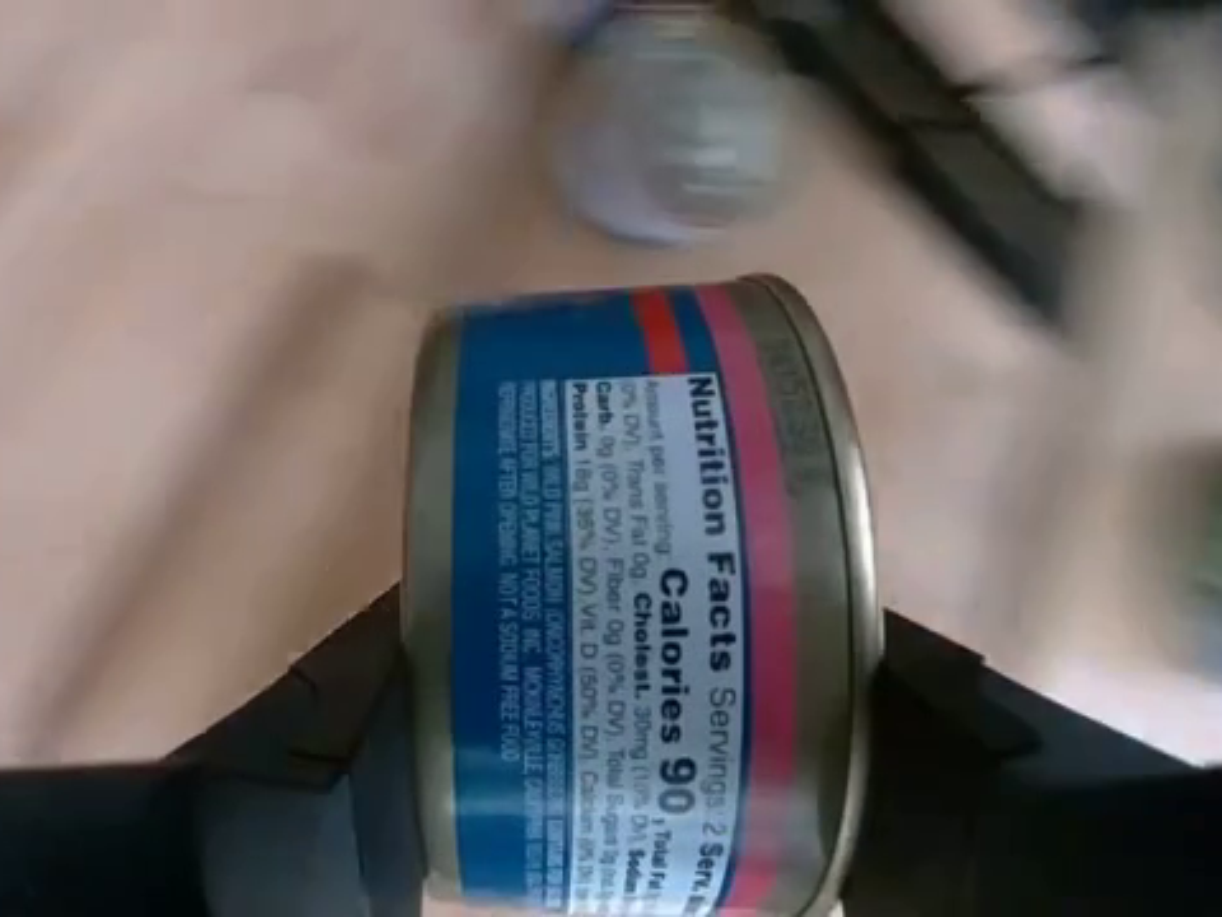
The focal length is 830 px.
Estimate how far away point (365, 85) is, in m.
0.31
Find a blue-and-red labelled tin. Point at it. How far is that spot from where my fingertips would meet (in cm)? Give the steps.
Where the fingertips would meet: pixel (628, 600), depth ≈ 10.9 cm
Blue-and-red labelled tin: pixel (642, 584), depth ≈ 7.3 cm
Ahead = object depth - fingertip depth = 7.3 - 10.9 = -3.6 cm
Right of the fingertips ≈ -0.2 cm
Down from the fingertips ≈ -0.8 cm
Straight-line distance = √(ahead² + right² + down²) = √((-3.6)² + (-0.2)² + (-0.8)²) = 3.7 cm
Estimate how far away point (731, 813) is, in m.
0.07
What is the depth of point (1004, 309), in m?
0.48
